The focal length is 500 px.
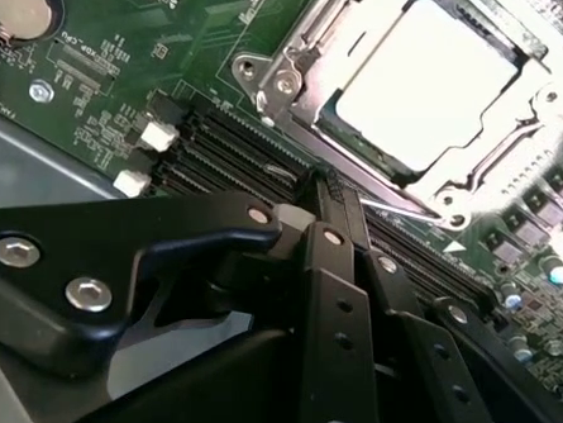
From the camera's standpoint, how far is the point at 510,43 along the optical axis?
0.15m

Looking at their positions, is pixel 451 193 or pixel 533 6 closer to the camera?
pixel 533 6

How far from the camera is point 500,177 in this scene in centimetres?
18.0

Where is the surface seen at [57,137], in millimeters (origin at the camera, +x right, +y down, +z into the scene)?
(-80, -26, 182)

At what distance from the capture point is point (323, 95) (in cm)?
16.1

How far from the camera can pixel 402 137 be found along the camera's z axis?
6.56 inches

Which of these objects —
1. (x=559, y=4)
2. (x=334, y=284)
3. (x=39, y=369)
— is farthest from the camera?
(x=559, y=4)

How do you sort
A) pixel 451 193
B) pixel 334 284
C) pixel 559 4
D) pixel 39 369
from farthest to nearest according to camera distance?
pixel 451 193 → pixel 559 4 → pixel 334 284 → pixel 39 369

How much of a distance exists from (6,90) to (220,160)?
0.251ft

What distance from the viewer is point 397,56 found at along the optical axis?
0.503ft

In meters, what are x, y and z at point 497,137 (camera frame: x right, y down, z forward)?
(0.072, -0.025, 0.167)

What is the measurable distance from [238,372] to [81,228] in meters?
0.04

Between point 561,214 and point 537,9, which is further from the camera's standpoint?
point 561,214

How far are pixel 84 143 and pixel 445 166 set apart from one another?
0.13 metres

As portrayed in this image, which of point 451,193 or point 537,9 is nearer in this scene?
point 537,9

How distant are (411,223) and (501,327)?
5.7 centimetres

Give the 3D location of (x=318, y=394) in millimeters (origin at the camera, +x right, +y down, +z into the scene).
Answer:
(5, 26, 70)

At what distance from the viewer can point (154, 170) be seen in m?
0.17

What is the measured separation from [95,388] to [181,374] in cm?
1.3

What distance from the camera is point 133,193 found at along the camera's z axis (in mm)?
171

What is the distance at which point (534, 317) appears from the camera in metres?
0.21

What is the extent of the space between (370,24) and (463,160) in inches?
2.22

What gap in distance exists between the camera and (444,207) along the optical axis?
18.0cm
